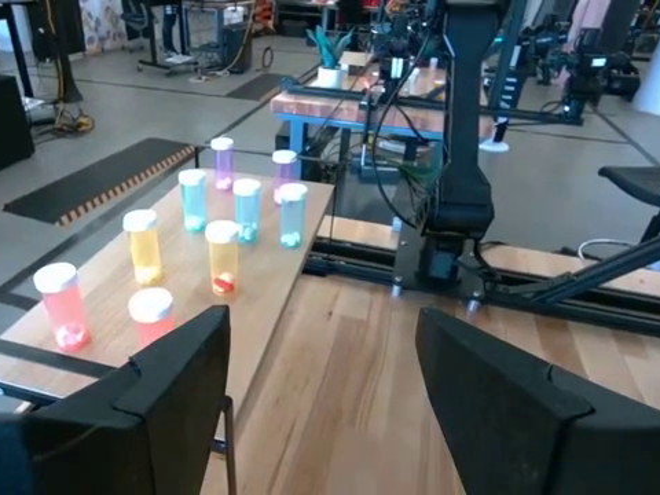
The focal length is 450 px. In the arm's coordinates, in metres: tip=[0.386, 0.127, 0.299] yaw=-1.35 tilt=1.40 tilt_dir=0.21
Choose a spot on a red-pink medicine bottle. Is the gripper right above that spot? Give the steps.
Red-pink medicine bottle: pixel (55, 279)
Where the gripper would land: below the picture
Gap right in the picture ≈ -0.167 m
Gap up in the picture ≈ 0.165 m
Picture right, in the arm's axes = (cos(yaw), sin(yaw)) = (cos(-1.35), sin(-1.35)) = (0.219, -0.976)
Picture up, in the arm's axes = (-sin(yaw), cos(yaw)) = (0.976, 0.219)
Move = gap right × picture right + gap up × picture up = -0.167 × (0.219, -0.976) + 0.165 × (0.976, 0.219) = (0.124, 0.199) m
Target = tip + move = (0.386, 0.127) + (0.124, 0.199) = (0.510, 0.326) m
Distance to move = √(0.124² + 0.199²) = 0.234 m
Lined up (within 0.02 m)? 0.234 ≥ 0.02, so no
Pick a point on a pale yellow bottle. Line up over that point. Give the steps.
Pale yellow bottle: pixel (140, 220)
Where the gripper would land: below the picture
Gap right in the picture ≈ -0.136 m
Gap up in the picture ≈ 0.258 m
Picture right, in the arm's axes = (cos(yaw), sin(yaw)) = (cos(-1.35), sin(-1.35)) = (0.219, -0.976)
Picture up, in the arm's axes = (-sin(yaw), cos(yaw)) = (0.976, 0.219)
Move = gap right × picture right + gap up × picture up = -0.136 × (0.219, -0.976) + 0.258 × (0.976, 0.219) = (0.222, 0.189) m
Target = tip + move = (0.386, 0.127) + (0.222, 0.189) = (0.608, 0.316) m
Distance to move = √(0.222² + 0.189²) = 0.292 m
Lined up to begin with (within 0.02 m)? 0.292 ≥ 0.02, so no
